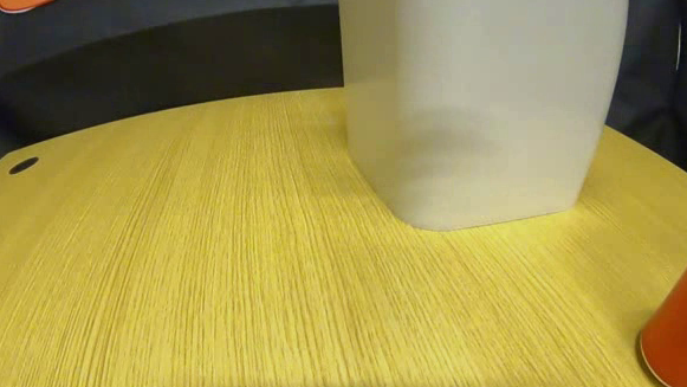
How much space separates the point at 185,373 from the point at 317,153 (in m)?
0.263

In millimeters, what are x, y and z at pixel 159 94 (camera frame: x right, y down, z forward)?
(-307, -208, 575)

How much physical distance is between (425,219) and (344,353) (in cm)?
11.7

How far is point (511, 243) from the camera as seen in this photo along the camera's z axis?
22.8cm

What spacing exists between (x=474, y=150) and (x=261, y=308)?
15.6cm

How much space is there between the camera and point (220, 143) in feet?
1.317

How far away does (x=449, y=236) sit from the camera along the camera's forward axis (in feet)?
0.772

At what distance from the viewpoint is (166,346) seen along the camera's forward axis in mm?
154

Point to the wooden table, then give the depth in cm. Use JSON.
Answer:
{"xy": [133, 252], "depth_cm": 22.3}

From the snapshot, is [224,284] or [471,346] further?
[224,284]

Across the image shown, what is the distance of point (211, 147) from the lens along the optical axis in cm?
39.5

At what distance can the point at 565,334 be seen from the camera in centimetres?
15.7

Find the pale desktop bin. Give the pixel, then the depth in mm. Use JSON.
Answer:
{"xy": [475, 73], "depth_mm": 190}

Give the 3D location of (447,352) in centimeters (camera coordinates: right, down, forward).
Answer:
(4.8, 8.0, 15.2)

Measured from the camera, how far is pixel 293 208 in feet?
0.873

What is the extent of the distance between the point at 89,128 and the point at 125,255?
0.501m

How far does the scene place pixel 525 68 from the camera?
191mm

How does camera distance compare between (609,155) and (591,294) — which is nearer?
(591,294)

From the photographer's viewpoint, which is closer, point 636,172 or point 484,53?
point 484,53
